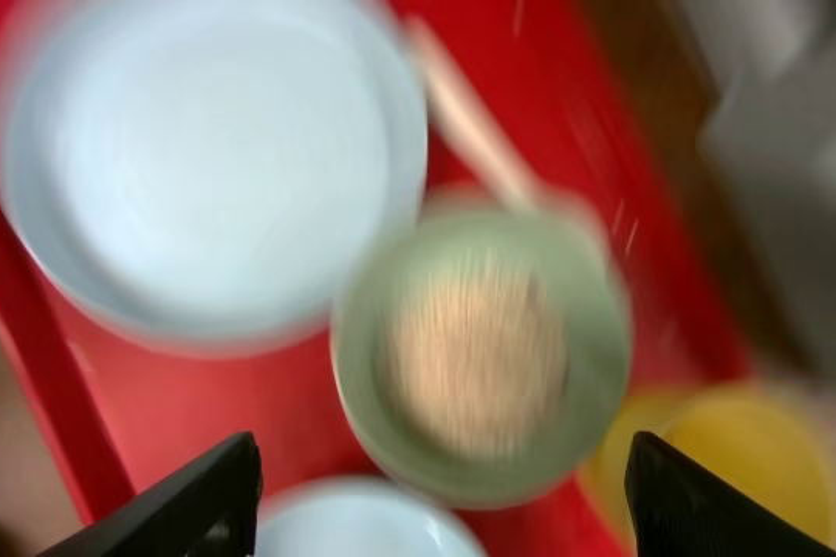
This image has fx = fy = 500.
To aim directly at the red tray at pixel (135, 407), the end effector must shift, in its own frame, down.
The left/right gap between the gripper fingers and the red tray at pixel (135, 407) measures 5.6 in left.
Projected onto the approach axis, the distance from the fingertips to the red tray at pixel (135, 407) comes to 4.3 in.
